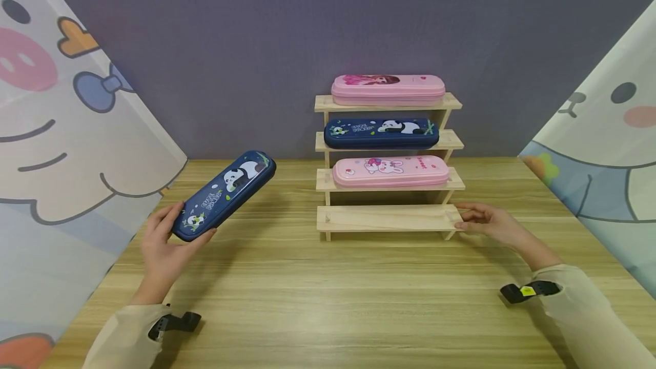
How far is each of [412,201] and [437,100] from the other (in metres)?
0.24

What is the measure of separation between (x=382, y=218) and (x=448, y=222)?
0.431 feet

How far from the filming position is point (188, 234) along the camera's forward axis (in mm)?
377

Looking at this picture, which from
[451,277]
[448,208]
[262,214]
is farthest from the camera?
[262,214]

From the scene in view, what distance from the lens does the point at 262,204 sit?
1.890ft

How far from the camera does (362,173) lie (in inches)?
17.18

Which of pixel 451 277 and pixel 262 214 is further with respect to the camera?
pixel 262 214

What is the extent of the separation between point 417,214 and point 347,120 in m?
0.26

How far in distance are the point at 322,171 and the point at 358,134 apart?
120mm

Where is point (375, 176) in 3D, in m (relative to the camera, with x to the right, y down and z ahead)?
(0.085, -0.017, 0.433)

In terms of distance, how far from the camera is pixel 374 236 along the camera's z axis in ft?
1.65

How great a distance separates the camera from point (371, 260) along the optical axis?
46.4cm

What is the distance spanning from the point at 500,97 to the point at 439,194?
28.3 centimetres

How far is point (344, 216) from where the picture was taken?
481mm

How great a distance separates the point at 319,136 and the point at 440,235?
350 mm

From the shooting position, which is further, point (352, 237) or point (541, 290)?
point (352, 237)

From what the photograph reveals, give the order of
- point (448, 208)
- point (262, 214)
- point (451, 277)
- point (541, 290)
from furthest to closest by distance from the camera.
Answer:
1. point (262, 214)
2. point (448, 208)
3. point (451, 277)
4. point (541, 290)

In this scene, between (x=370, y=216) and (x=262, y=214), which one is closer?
(x=370, y=216)

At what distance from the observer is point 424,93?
443mm

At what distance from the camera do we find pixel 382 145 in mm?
432

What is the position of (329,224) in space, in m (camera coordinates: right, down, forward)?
(-0.002, 0.091, 0.468)

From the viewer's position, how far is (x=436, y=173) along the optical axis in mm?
432

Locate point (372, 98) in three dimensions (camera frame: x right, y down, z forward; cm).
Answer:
(8.3, -18.6, 45.1)
